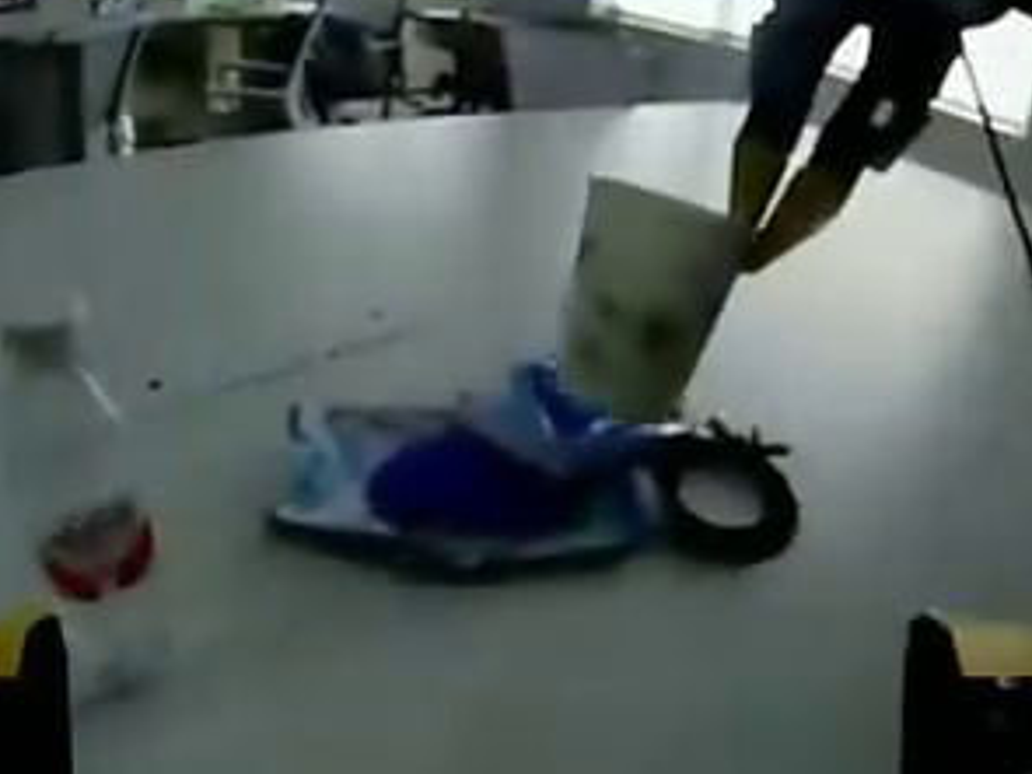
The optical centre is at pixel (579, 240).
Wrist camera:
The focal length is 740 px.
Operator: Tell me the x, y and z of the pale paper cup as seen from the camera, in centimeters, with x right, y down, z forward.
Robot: (4.5, 0.7, 25.8)
